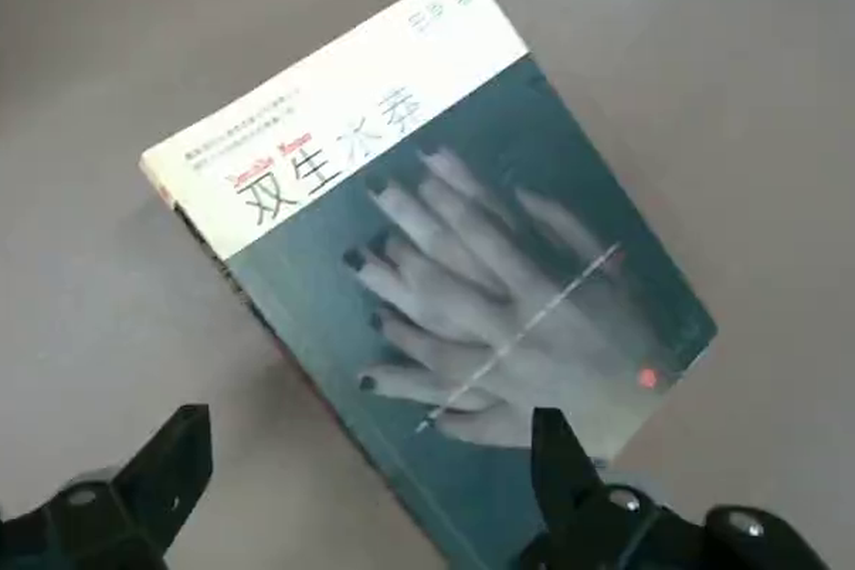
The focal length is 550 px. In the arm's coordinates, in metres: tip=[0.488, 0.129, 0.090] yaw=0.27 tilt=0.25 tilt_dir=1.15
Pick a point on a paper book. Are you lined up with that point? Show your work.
Paper book: pixel (458, 244)
Going straight down, the gripper lands at: (362, 380)
Error right in the picture ≈ 0.042 m
Error up in the picture ≈ 0.053 m
Picture right, in the arm's axes = (cos(yaw), sin(yaw)) = (cos(0.27), sin(0.27)) = (0.964, 0.267)
Picture up, in the arm's axes = (-sin(yaw), cos(yaw)) = (-0.267, 0.964)
Move = error right × picture right + error up × picture up = 0.042 × (0.964, 0.267) + 0.053 × (-0.267, 0.964) = (0.026, 0.062) m
Goal = tip + move = (0.488, 0.129) + (0.026, 0.062) = (0.514, 0.191) m
Length of the move = √(0.026² + 0.062²) = 0.067 m
Lined up (within 0.02 m)? 0.067 ≥ 0.02, so no
